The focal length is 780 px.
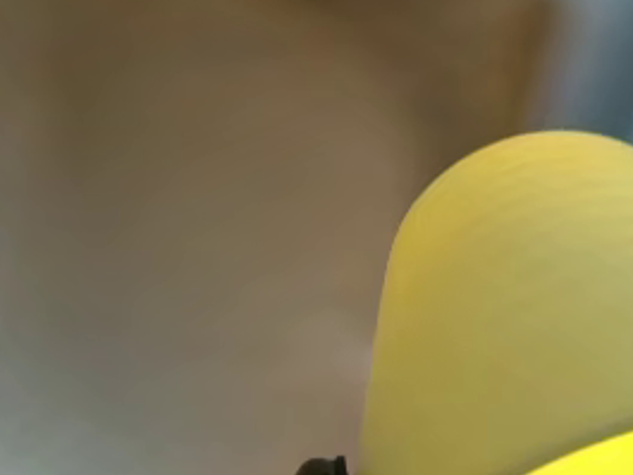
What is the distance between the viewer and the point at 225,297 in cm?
27.6

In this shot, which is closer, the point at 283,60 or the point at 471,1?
the point at 283,60

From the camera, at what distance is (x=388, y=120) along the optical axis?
29.4 cm

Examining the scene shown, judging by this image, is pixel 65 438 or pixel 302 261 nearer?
pixel 65 438

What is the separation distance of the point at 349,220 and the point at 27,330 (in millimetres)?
118

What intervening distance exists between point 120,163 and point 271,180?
0.173 feet

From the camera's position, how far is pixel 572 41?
0.324 meters

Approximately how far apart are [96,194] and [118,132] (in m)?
0.022

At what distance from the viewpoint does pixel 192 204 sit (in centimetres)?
26.8

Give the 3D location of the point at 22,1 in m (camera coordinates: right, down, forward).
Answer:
(-0.091, -0.073, 0.241)

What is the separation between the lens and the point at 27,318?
251mm

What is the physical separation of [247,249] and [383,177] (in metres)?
0.060

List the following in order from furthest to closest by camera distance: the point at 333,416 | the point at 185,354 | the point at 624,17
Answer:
the point at 624,17
the point at 333,416
the point at 185,354

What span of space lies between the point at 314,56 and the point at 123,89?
0.228 feet

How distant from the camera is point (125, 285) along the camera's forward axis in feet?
0.859

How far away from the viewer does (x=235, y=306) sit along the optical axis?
277mm

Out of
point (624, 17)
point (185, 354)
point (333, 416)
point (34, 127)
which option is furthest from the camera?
point (624, 17)

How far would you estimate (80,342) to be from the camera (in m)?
0.258

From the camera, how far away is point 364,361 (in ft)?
0.982

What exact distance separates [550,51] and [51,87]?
19.9 centimetres

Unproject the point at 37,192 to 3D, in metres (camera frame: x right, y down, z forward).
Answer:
(-0.088, -0.014, 0.248)

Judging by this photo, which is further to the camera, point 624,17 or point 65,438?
point 624,17

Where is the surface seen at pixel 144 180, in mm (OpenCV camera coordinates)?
(-57, -19, 261)
